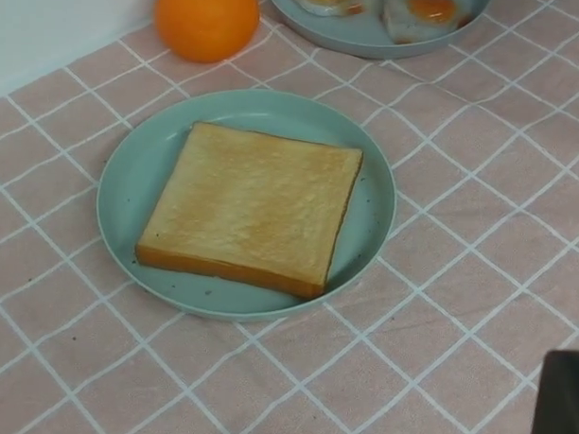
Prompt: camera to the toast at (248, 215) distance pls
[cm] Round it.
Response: It's roughly 53 cm from the lens.

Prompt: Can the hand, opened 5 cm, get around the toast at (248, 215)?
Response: no

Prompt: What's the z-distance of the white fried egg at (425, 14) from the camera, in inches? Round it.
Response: Approximately 27 in.

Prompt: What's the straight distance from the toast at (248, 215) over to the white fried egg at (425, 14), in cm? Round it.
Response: It comes to 26 cm.

